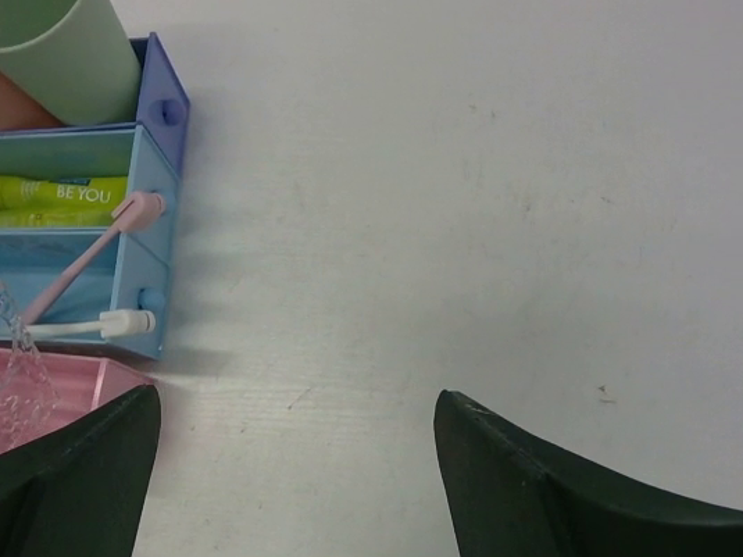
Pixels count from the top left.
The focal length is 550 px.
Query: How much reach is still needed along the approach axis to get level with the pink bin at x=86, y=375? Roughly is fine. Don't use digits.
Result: one hundred twenty-seven millimetres
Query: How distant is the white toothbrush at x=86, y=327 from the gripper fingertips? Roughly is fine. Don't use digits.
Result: two hundred thirty millimetres
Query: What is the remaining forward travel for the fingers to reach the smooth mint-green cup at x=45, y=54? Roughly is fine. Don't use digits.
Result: two hundred forty-three millimetres
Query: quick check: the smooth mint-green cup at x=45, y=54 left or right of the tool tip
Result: left
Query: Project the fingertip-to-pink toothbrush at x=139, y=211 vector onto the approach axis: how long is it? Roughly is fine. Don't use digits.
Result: one hundred eighty-five millimetres
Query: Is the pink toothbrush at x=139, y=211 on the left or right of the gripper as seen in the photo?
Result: left
